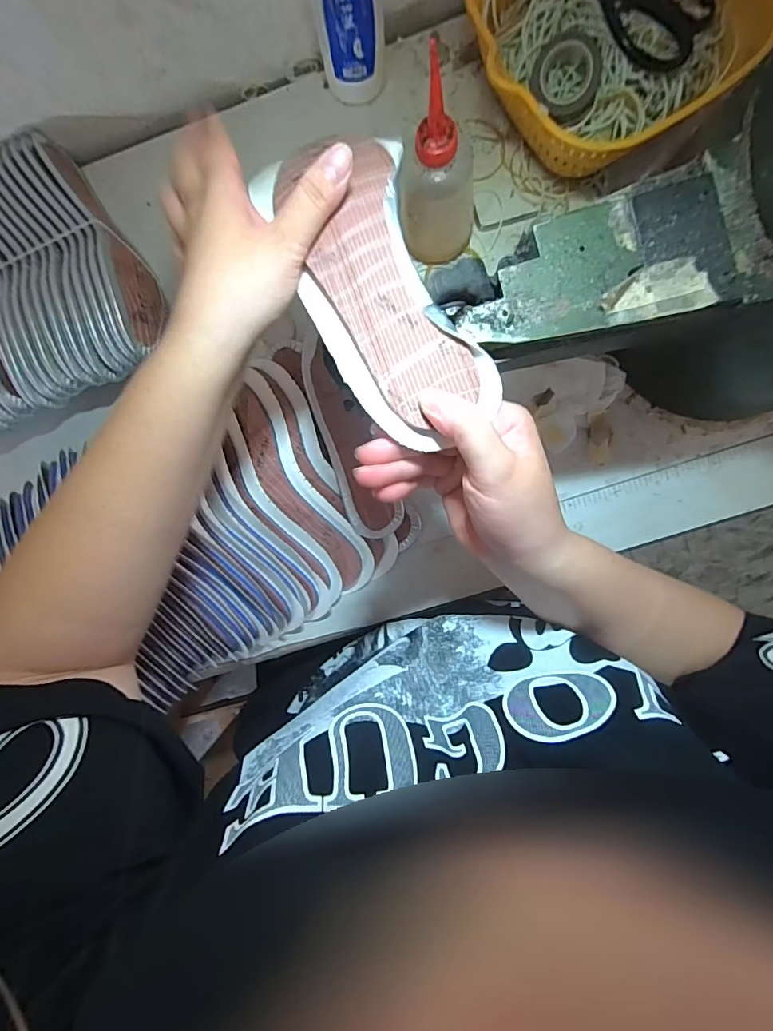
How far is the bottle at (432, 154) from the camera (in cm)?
36.1
